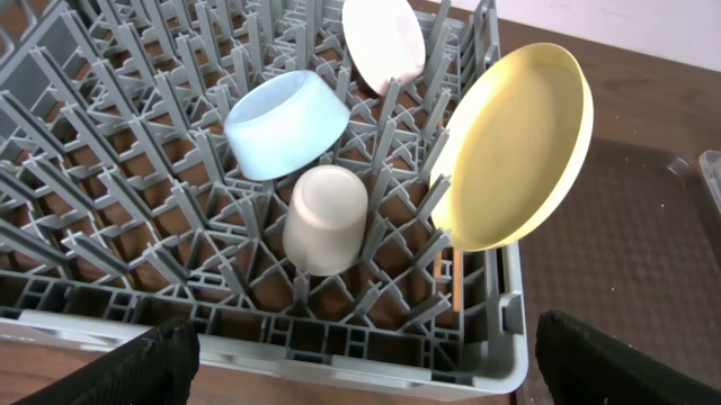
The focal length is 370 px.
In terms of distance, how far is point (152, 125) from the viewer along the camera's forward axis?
15.19 inches

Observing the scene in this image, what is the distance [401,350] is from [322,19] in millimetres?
437

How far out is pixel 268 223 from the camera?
0.369 metres

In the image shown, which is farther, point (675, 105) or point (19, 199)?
point (675, 105)

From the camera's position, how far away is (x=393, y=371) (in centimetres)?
23.5

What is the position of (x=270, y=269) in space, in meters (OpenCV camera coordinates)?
(-0.083, 0.060, 0.329)

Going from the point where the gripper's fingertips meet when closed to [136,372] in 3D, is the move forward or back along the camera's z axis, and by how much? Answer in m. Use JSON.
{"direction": "back", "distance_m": 0.025}

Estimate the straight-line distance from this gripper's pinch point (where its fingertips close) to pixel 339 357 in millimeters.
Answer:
160

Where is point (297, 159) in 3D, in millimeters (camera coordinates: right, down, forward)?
(-54, -36, 304)

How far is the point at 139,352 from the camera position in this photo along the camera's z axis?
72 millimetres

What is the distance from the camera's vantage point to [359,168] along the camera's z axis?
1.330 feet

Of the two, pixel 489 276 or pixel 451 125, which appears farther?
pixel 451 125

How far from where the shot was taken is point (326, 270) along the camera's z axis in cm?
32.0

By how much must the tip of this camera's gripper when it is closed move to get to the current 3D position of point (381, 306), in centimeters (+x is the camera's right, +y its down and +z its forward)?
(1.8, 6.5, 25.5)

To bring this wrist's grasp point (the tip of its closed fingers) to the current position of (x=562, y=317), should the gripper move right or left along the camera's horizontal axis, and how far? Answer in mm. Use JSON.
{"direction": "right", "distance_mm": 48}

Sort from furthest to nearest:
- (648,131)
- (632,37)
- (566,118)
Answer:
(632,37) → (648,131) → (566,118)

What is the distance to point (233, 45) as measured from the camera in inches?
18.58

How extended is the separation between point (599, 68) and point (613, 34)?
3.08 inches

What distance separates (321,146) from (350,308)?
15.3cm

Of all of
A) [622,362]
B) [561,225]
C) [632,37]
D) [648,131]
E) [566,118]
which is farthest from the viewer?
[632,37]

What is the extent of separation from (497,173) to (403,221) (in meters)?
0.109

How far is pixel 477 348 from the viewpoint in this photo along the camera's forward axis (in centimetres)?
30.2

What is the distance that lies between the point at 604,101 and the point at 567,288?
0.323 meters

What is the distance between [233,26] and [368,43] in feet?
0.754

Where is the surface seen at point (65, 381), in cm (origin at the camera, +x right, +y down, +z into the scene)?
(-5.0, 3.0, 6.1)

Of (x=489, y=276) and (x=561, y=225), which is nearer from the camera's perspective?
(x=489, y=276)

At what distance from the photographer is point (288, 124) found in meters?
0.294
